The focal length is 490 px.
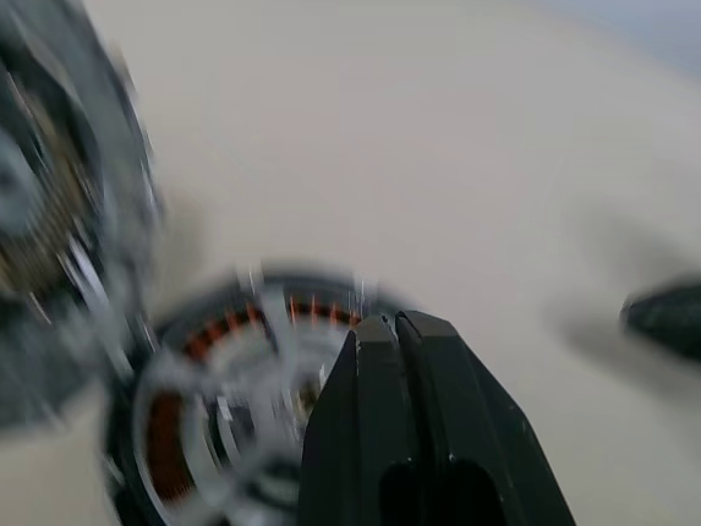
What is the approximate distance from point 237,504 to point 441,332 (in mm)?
63

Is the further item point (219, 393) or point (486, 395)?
point (219, 393)

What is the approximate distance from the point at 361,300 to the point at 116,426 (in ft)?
0.226

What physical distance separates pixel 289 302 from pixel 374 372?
6.0cm

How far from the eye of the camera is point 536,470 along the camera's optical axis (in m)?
0.063

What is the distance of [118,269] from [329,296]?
0.177 feet

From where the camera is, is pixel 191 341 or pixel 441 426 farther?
pixel 191 341

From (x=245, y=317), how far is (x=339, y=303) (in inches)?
1.01

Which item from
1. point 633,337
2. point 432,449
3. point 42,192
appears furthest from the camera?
point 633,337

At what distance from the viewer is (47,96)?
96mm

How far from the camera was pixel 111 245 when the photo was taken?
0.107 m

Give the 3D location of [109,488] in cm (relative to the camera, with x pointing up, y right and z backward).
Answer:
(-5.0, -5.3, -10.4)

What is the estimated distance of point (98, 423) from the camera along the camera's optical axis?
0.112 m

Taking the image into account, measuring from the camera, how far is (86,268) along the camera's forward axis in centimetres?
10.2

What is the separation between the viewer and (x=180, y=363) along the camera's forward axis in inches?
4.60

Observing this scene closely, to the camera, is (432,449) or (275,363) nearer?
(432,449)

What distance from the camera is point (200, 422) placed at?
11.3cm

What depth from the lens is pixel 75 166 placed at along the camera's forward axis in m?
0.101

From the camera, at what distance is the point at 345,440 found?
0.065 m

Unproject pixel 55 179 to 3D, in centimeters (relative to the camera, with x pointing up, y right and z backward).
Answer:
(1.7, -6.1, -9.8)

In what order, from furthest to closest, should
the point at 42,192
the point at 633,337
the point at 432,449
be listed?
the point at 633,337 > the point at 42,192 > the point at 432,449

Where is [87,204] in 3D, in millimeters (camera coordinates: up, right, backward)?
(13, -57, -103)
